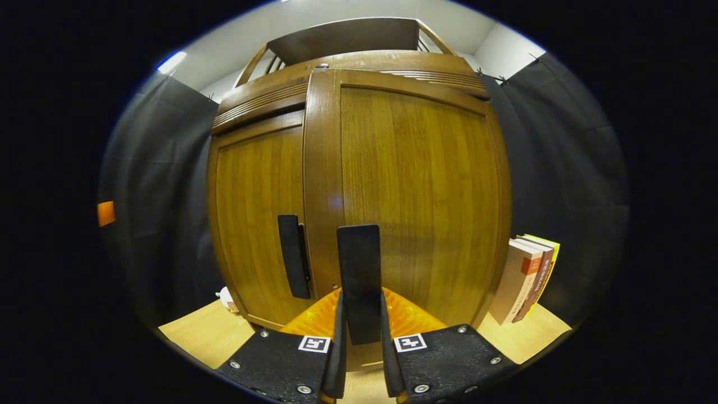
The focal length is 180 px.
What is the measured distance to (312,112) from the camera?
0.15 meters

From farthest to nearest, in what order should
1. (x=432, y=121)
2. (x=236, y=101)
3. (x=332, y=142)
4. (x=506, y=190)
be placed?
1. (x=236, y=101)
2. (x=506, y=190)
3. (x=432, y=121)
4. (x=332, y=142)

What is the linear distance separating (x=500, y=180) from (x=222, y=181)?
48.7 cm

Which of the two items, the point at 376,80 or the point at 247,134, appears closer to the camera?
the point at 376,80

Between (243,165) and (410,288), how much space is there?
35.2 cm

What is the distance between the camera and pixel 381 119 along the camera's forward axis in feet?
0.55

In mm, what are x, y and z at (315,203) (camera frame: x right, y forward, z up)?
(-40, 158, 2)

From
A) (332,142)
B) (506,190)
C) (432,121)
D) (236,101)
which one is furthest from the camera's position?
(236,101)

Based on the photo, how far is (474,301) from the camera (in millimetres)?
222

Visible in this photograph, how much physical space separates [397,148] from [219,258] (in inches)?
16.92

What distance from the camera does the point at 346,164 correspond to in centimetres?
16.3

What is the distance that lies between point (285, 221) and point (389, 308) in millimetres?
184

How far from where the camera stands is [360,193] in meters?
0.17

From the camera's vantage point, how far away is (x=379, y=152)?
6.79 inches

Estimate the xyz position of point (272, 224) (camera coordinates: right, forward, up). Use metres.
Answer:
(-0.145, 0.271, -0.034)

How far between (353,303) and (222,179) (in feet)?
1.14

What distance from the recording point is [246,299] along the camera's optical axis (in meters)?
0.31

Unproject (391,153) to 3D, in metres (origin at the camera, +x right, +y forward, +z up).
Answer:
(0.032, 0.176, 0.062)

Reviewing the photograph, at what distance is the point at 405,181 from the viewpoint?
0.605 feet

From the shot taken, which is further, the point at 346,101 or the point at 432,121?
the point at 432,121

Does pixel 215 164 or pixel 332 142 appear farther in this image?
pixel 215 164

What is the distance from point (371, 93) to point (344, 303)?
0.747 feet

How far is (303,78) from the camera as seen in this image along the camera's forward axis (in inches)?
9.51
